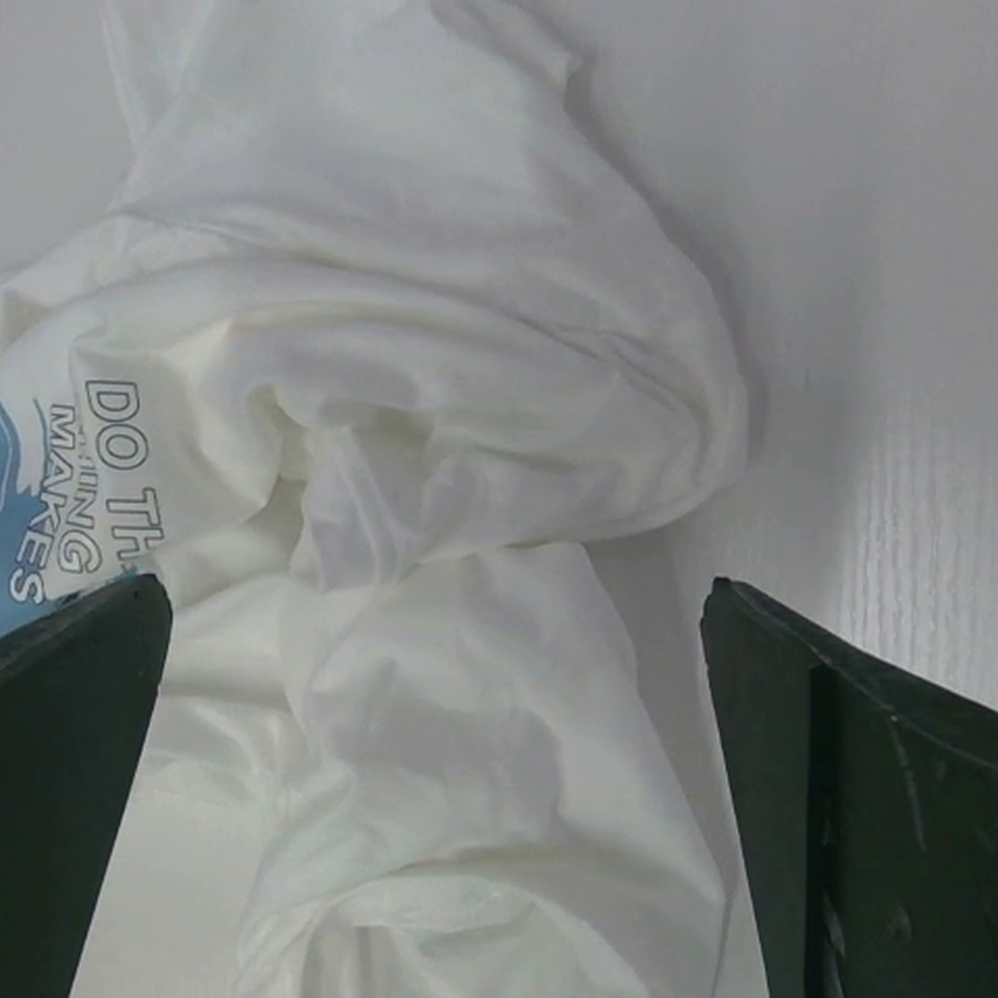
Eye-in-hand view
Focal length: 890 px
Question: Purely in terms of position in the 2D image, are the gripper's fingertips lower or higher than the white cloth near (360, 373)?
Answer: lower

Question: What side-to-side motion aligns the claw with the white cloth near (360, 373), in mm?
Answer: 18 mm to the left

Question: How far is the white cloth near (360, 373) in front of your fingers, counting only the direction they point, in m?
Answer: 0.078 m

